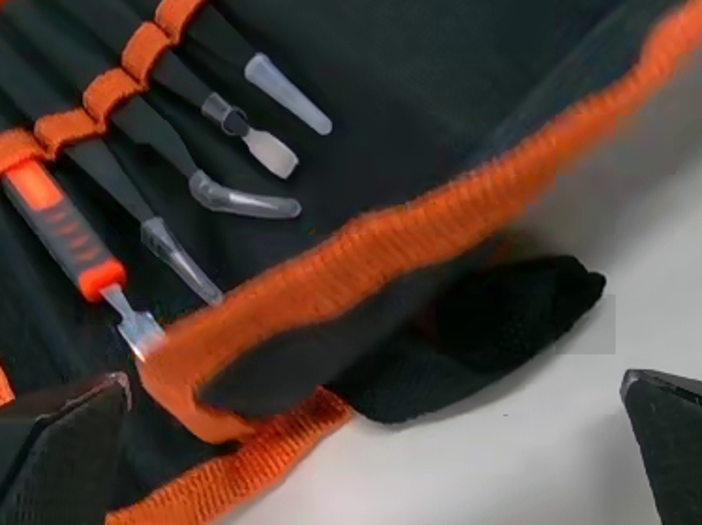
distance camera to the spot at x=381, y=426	4.9 in
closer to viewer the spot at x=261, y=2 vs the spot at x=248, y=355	the spot at x=248, y=355
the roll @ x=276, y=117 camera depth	6.2 in
